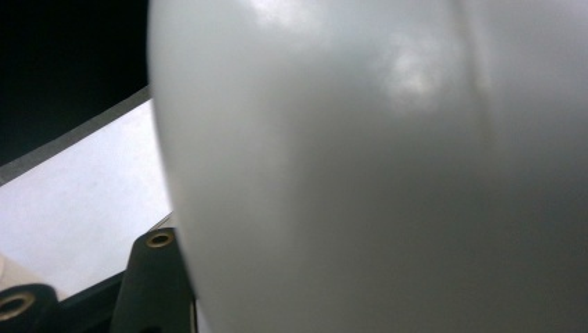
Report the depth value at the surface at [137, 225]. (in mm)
approx. 329 millimetres
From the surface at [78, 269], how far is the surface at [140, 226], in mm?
approx. 67 millimetres
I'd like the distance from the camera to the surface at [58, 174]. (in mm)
approx. 377 millimetres
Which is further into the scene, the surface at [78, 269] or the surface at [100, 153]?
the surface at [100, 153]
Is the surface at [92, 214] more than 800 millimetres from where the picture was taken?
no
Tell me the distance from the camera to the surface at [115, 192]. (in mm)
approx. 359 millimetres
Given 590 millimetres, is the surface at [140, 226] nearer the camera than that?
yes
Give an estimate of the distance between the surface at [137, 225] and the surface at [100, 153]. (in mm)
approx. 141 millimetres
